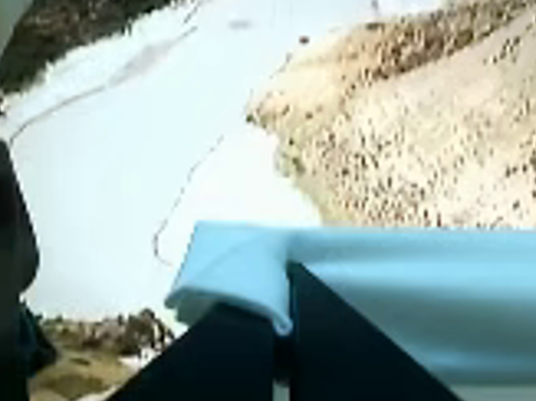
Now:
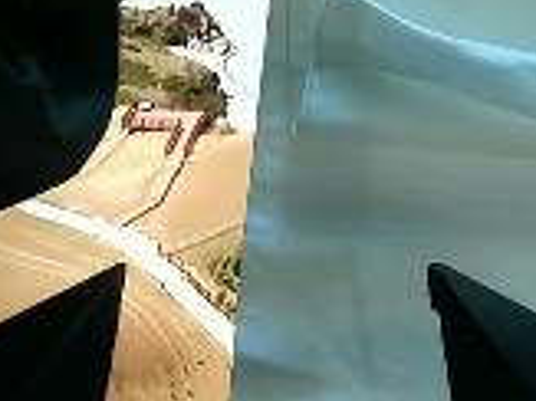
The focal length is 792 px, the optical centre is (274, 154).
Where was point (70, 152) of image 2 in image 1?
out of view
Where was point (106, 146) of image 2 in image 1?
out of view
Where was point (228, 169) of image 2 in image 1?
out of view
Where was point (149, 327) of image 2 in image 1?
out of view
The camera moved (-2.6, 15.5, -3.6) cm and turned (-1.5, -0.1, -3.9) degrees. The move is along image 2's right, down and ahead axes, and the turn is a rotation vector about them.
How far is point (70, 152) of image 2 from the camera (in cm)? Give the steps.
Same point in image 1: out of view, so can't triangulate
Depth by eye: about 35.1 cm
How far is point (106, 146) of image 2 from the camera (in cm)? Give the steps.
Same point in image 1: out of view, so can't triangulate
Depth by eye: about 36.9 cm
